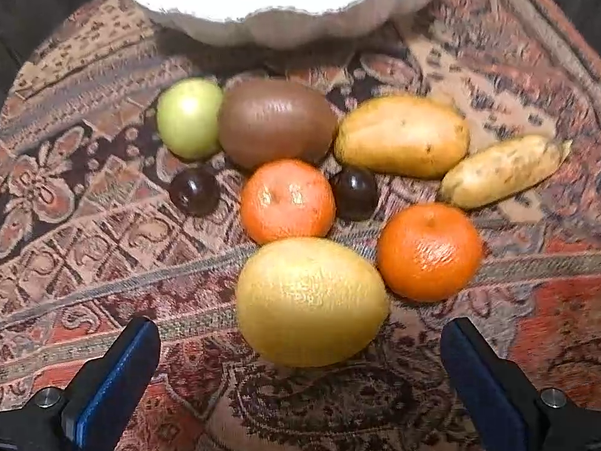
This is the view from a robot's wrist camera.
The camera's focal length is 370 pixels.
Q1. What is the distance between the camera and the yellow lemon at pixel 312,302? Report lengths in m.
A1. 0.134 m

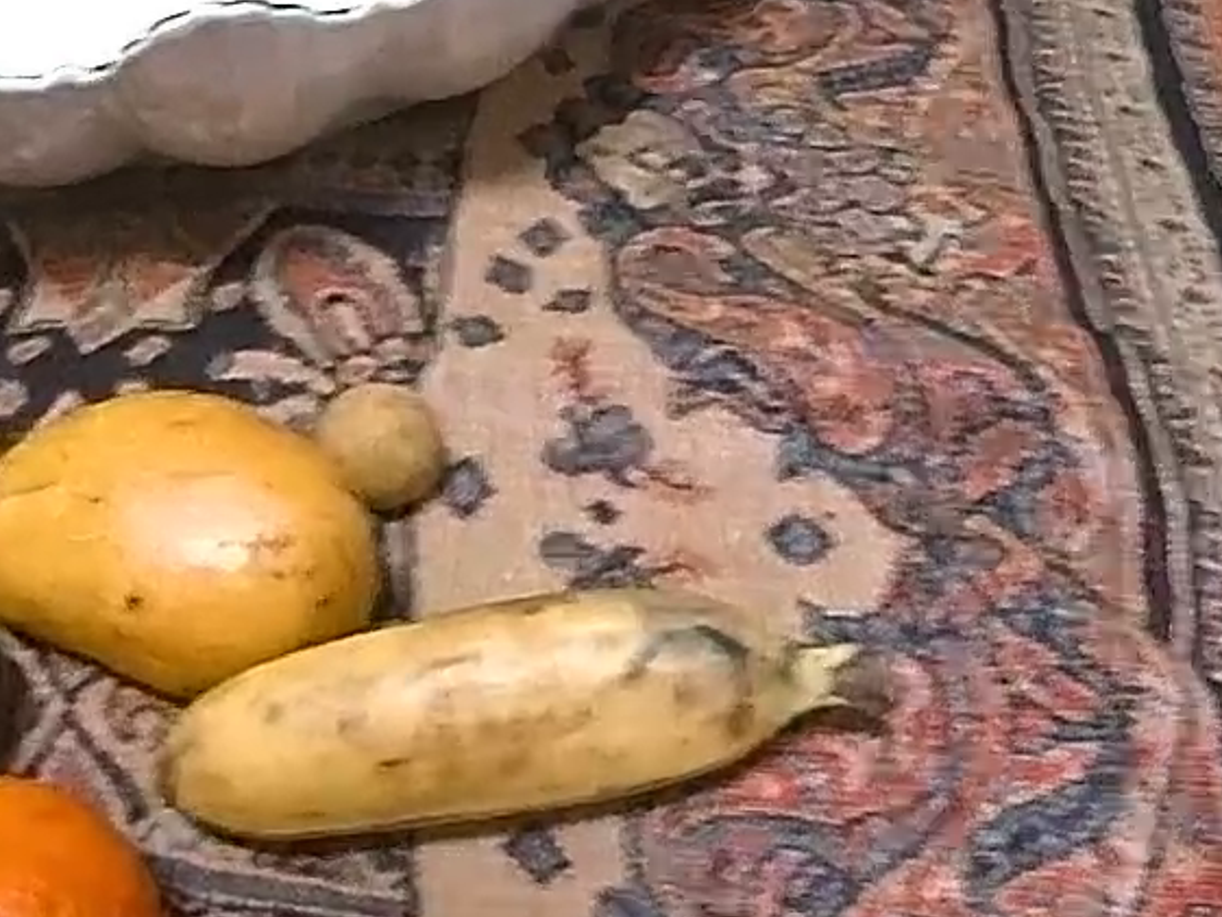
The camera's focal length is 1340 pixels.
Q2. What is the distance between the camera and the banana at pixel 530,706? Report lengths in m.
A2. 0.180 m

